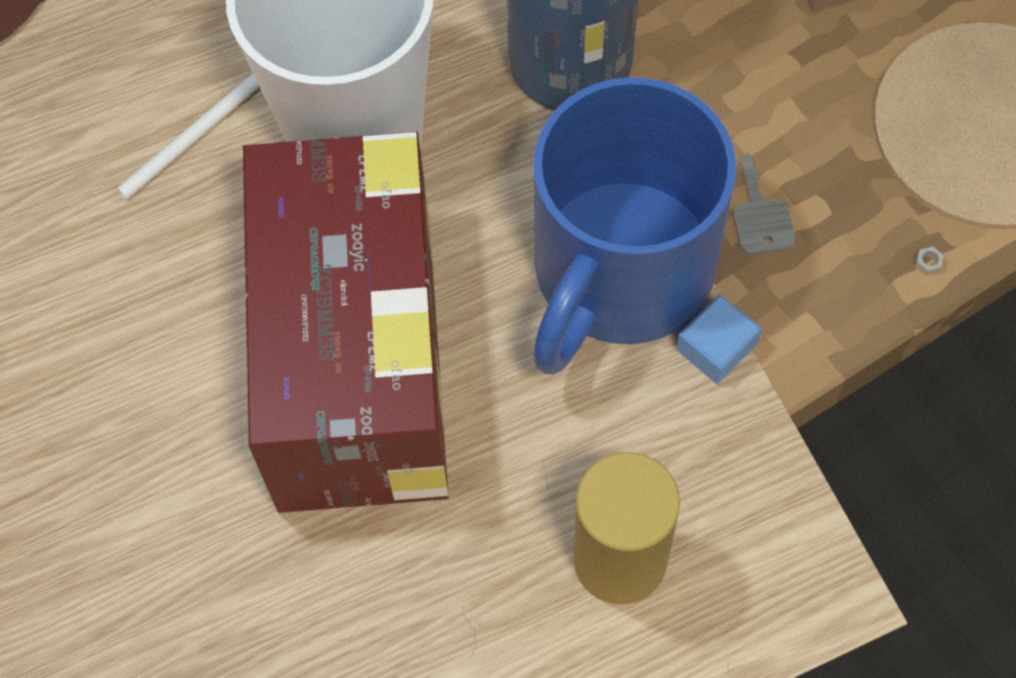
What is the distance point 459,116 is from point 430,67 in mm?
28

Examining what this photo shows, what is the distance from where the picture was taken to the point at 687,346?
68.2 cm

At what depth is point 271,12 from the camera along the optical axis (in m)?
0.674

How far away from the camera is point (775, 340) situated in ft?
2.288

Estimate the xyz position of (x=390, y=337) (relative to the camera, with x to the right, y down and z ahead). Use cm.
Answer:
(-4.2, -0.1, 61.8)

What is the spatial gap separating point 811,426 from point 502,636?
2.588 ft

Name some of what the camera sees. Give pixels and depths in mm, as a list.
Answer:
- nut (933, 255): 709 mm
- cylinder (625, 526): 594 mm

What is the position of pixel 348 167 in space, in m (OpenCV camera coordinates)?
(-0.059, -0.063, 0.647)

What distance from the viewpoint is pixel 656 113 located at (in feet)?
2.193

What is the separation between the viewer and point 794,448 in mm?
677

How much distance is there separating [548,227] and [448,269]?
3.11 inches

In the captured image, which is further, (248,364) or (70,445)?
(70,445)

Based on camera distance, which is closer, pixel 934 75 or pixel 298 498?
pixel 298 498

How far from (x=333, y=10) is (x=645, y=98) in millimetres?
133

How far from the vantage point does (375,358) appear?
615 millimetres

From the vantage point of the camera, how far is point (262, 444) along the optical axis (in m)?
0.603

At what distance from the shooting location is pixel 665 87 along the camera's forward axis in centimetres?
65.1

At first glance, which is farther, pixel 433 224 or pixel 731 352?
pixel 433 224
